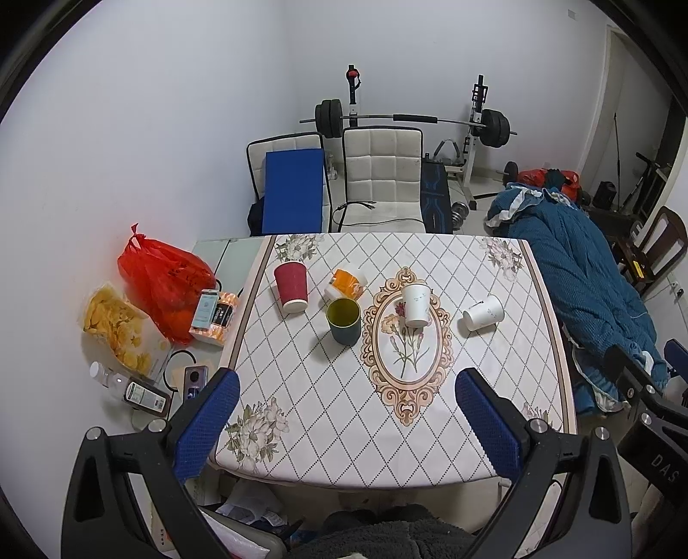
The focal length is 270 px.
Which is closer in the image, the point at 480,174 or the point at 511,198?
the point at 511,198

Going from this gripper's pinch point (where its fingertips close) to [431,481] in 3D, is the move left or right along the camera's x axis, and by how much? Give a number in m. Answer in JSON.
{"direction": "right", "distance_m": 0.168}

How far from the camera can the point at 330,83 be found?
1592mm

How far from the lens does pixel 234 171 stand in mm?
1075

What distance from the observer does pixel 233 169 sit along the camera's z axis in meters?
1.052

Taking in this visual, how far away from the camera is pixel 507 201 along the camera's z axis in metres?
1.491

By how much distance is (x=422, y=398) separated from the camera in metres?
0.505

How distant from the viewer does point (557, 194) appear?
1.516m

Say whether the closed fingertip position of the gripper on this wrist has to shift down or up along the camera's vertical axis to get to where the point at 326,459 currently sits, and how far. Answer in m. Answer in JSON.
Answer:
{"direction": "down", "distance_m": 0.297}

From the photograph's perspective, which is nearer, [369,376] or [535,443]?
[535,443]

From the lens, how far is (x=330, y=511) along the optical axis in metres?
0.861

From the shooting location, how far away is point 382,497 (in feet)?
2.853

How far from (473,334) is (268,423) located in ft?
1.675

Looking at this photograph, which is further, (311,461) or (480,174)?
(480,174)

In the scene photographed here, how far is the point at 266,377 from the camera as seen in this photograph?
55.9 cm

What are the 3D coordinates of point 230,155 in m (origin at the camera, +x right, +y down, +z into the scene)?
(-0.527, -0.620, 1.004)

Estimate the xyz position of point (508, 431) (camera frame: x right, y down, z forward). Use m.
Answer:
(0.056, 0.048, 0.069)

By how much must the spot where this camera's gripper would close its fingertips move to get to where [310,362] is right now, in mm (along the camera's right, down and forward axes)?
(-80, 124, 444)

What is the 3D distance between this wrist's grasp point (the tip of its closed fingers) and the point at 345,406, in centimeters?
43.1

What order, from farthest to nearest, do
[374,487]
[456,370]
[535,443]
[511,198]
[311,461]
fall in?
[511,198] → [456,370] → [311,461] → [374,487] → [535,443]

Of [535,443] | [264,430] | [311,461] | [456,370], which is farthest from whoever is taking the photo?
[456,370]

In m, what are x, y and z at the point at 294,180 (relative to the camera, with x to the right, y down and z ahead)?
(-0.244, -0.530, 1.163)

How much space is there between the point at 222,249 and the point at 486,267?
2.781 ft

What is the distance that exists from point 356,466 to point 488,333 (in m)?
0.428

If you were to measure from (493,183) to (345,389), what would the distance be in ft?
8.362

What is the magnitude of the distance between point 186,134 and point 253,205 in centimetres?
63.2

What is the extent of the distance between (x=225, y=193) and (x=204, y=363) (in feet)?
2.585
